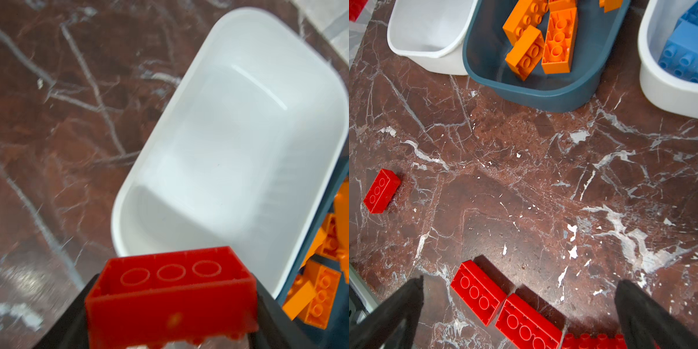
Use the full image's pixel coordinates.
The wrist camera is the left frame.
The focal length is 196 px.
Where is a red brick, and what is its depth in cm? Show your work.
Location: (172, 299)
Edge pixels: (85, 308), (256, 291)
Apparent span = √((256 - 85)² + (308 - 291)²) = 172 px
Actual span ≈ 6.1 cm
Depth = focal length · actual span / apparent span = 196 · 6.1 / 172 = 7.0 cm
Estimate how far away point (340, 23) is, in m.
0.277
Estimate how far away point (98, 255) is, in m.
0.206
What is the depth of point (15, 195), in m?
0.192
